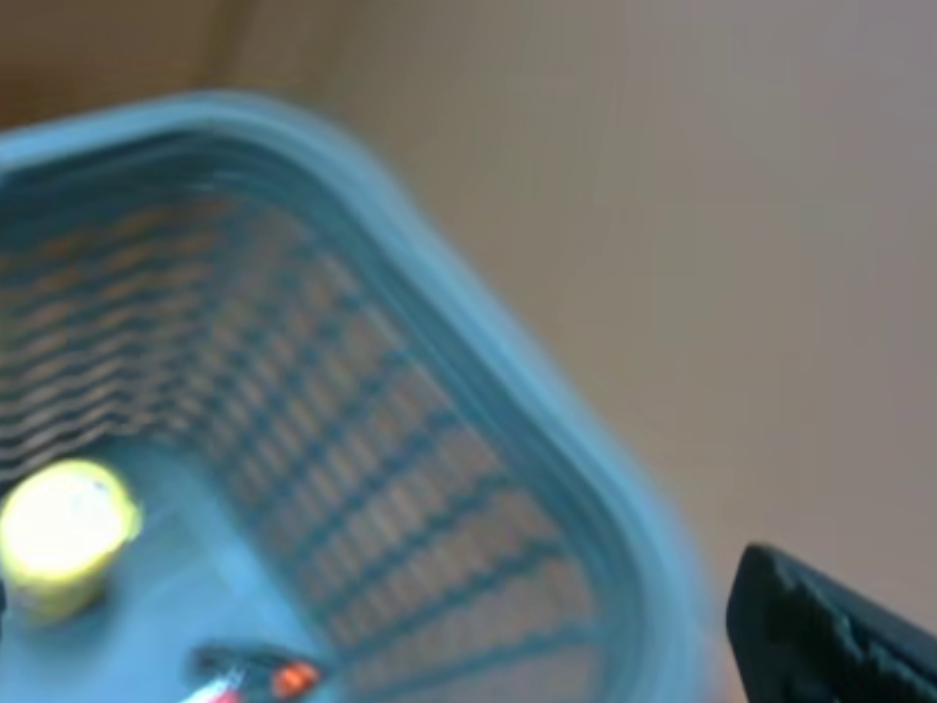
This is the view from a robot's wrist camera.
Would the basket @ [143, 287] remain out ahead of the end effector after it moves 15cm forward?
Yep
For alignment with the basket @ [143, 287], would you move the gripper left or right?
Left
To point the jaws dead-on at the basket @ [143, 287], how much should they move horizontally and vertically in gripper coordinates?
11.2cm to the left / 7.8cm down
